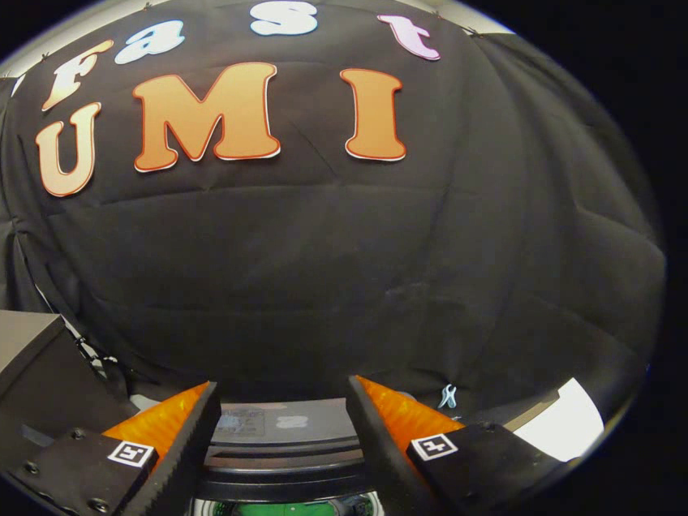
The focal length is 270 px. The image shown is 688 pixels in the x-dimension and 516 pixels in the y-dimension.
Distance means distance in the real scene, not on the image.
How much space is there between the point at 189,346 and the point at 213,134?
794 mm

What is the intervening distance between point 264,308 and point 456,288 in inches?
24.72

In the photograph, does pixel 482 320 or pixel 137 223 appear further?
pixel 482 320

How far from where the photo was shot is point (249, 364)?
0.833 m

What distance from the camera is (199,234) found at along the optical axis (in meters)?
0.623

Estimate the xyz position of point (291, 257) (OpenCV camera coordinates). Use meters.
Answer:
(-0.138, -0.002, 0.697)

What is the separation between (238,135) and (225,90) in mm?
158

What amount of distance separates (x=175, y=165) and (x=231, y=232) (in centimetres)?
25.6

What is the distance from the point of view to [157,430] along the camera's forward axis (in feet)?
0.217

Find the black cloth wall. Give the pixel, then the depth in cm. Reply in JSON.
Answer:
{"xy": [282, 262], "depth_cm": 69.7}

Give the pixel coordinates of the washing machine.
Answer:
(282, 423)

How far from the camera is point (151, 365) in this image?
0.852 meters

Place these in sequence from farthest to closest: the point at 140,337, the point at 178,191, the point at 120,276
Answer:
the point at 140,337 > the point at 120,276 > the point at 178,191

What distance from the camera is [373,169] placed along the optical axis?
2.148 ft

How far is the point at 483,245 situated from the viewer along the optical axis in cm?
79.3

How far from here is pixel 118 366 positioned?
0.824m

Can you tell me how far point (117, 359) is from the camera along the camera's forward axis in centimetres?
81.8

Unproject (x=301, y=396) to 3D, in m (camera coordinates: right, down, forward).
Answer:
(-0.146, 0.643, 0.938)

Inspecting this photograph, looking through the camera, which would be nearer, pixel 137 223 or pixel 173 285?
pixel 137 223
